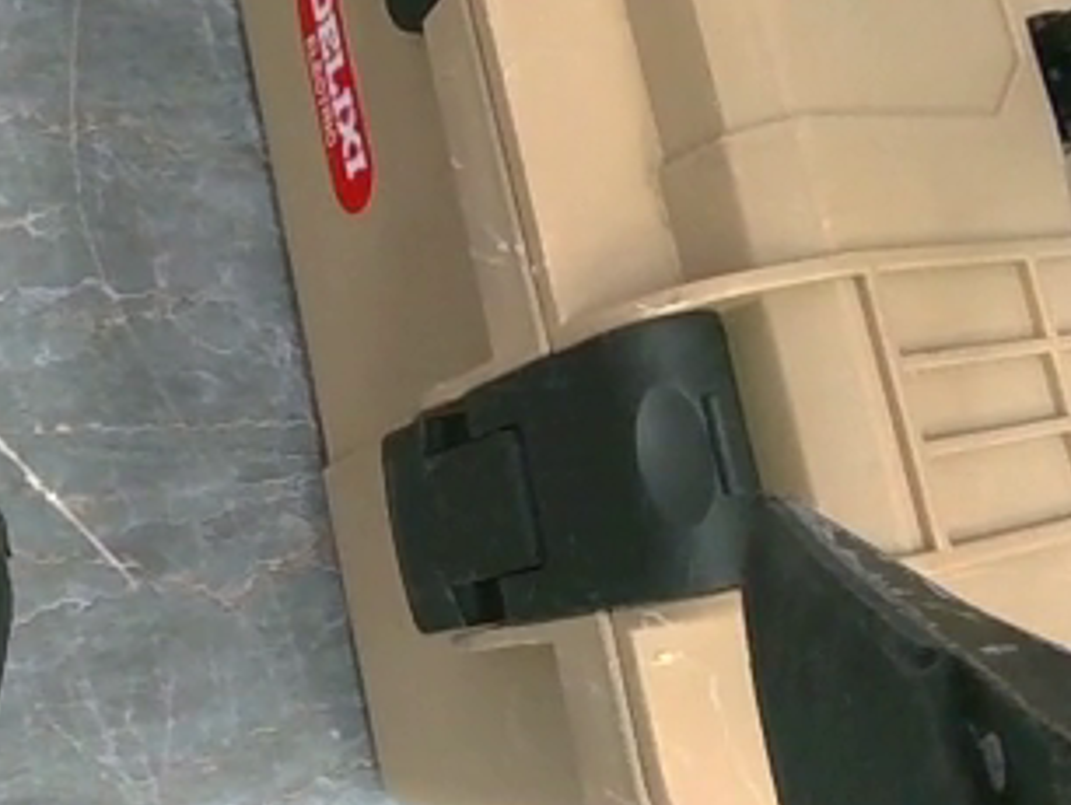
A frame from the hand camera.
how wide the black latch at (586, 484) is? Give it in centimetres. The estimated width of the black latch at (586, 484) is 4.7 cm.
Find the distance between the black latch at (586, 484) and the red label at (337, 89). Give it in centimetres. The actual distance between the black latch at (586, 484) and the red label at (337, 89) is close to 16.0 cm.
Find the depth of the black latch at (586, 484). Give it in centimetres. By my estimate, the black latch at (586, 484) is 25.0 cm from the camera.
